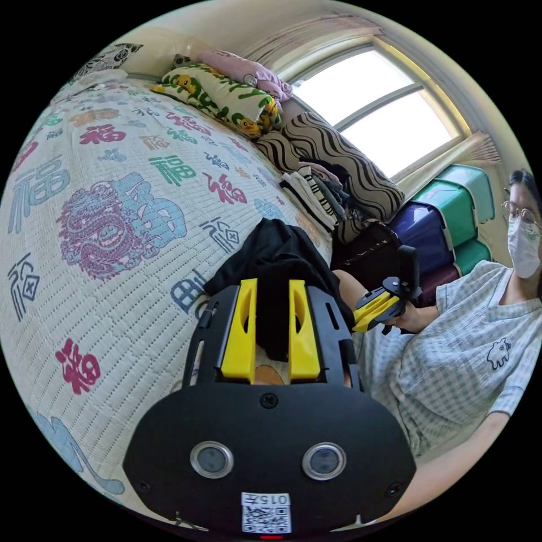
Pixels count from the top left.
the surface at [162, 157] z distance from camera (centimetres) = 25.2
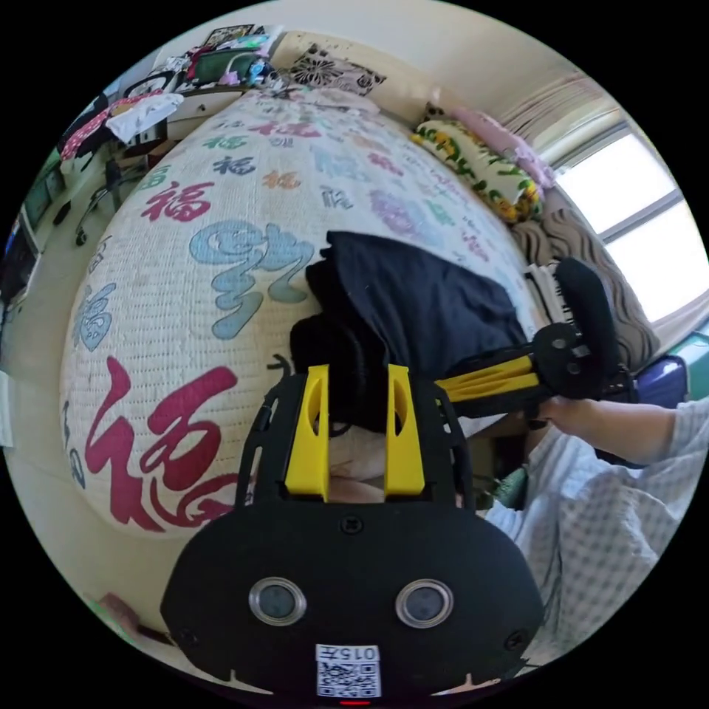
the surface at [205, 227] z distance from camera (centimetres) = 21.0
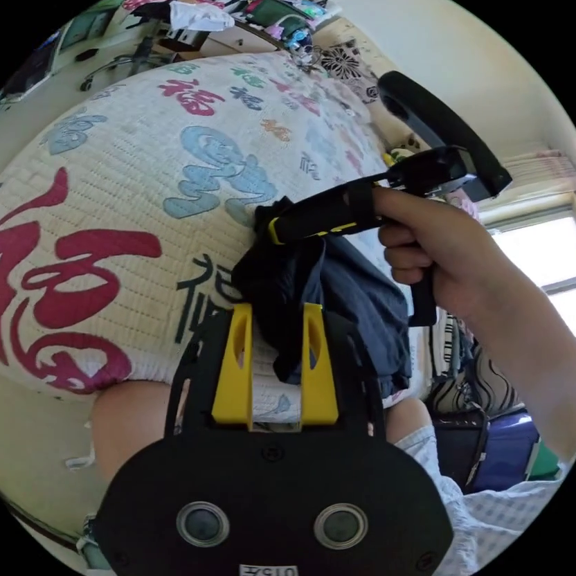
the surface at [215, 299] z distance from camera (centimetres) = 19.2
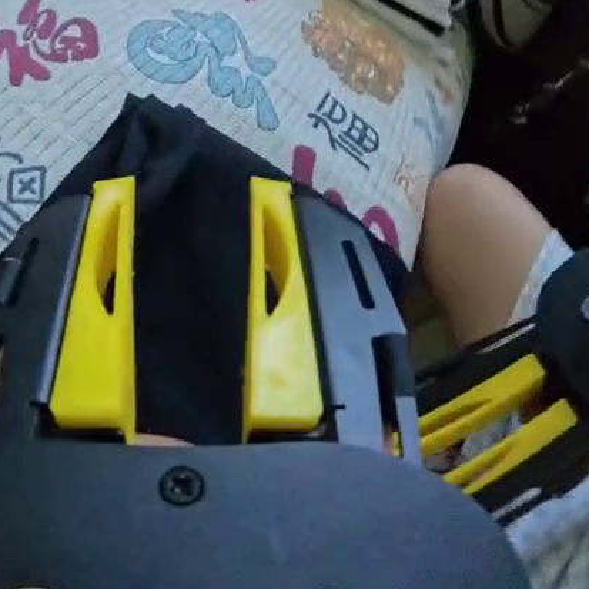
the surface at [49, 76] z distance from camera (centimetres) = 27.5
